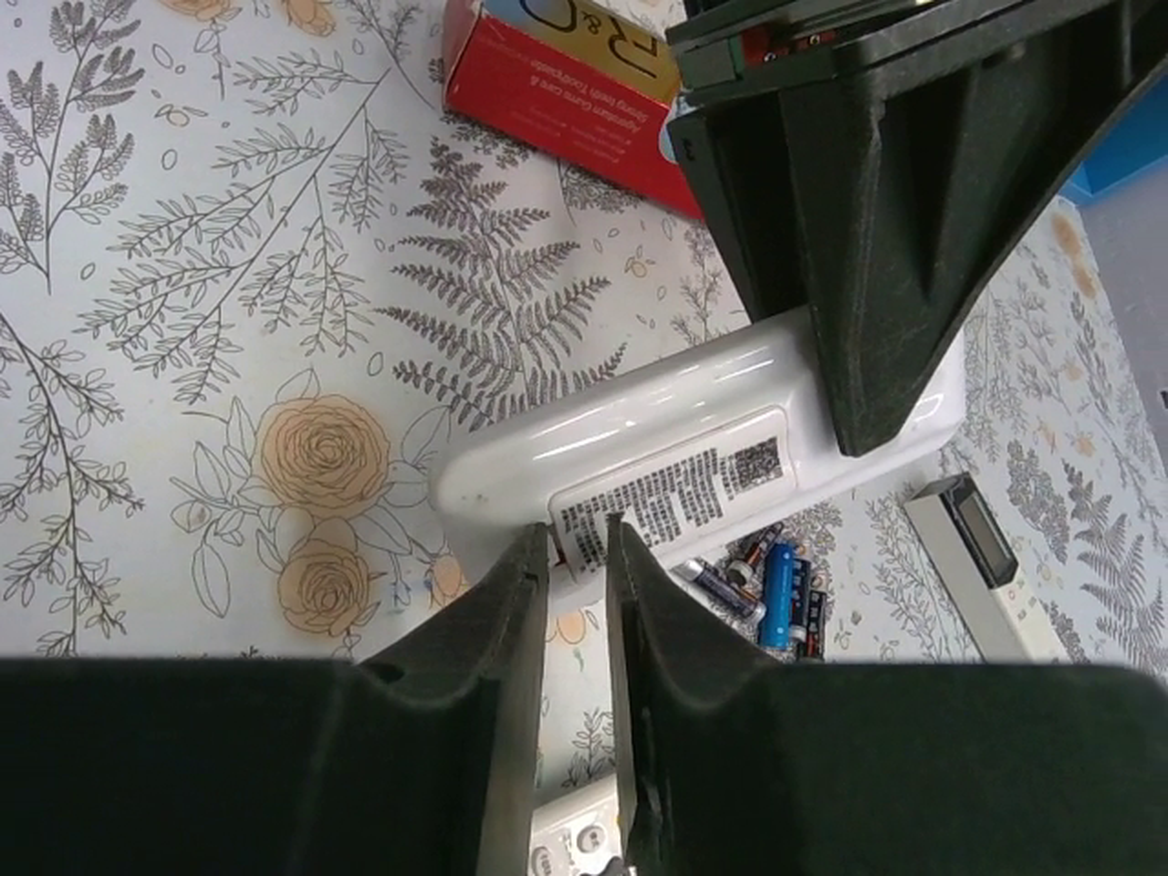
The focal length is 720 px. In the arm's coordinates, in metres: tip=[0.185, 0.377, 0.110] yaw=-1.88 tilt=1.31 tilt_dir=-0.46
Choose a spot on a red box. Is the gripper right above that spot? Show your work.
Red box: pixel (561, 73)
Going straight down, the gripper lands at: (578, 538)
Offset right in the picture ≈ 0.016 m, after correcting for the viewing angle (in raw pixels, the point is left of the landing spot)
Offset up in the picture ≈ 0.194 m
Picture right, in the arm's axes = (cos(yaw), sin(yaw)) = (cos(-1.88), sin(-1.88)) = (-0.304, -0.953)
Picture up, in the arm's axes = (-sin(yaw), cos(yaw)) = (0.953, -0.304)
Move = offset right × picture right + offset up × picture up = 0.016 × (-0.304, -0.953) + 0.194 × (0.953, -0.304) = (0.180, -0.074) m
Target = tip + move = (0.185, 0.377) + (0.180, -0.074) = (0.365, 0.303) m
Length of the move = √(0.180² + (-0.074)²) = 0.195 m
Lined up (within 0.02 m)? 0.195 ≥ 0.02, so no
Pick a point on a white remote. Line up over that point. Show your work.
White remote: pixel (573, 829)
Going straight down, the gripper lands at: (578, 538)
Offset right in the picture ≈ 0.041 m
Offset up in the picture ≈ -0.062 m
Picture right, in the arm's axes = (cos(yaw), sin(yaw)) = (cos(-1.88), sin(-1.88)) = (-0.304, -0.953)
Picture up, in the arm's axes = (-sin(yaw), cos(yaw)) = (0.953, -0.304)
Move = offset right × picture right + offset up × picture up = 0.041 × (-0.304, -0.953) + (-0.062) × (0.953, -0.304) = (-0.072, -0.020) m
Target = tip + move = (0.185, 0.377) + (-0.072, -0.020) = (0.113, 0.357) m
Length of the move = √((-0.072)² + (-0.020)²) = 0.075 m
Lined up before moving (within 0.02 m)? 0.075 ≥ 0.02, so no
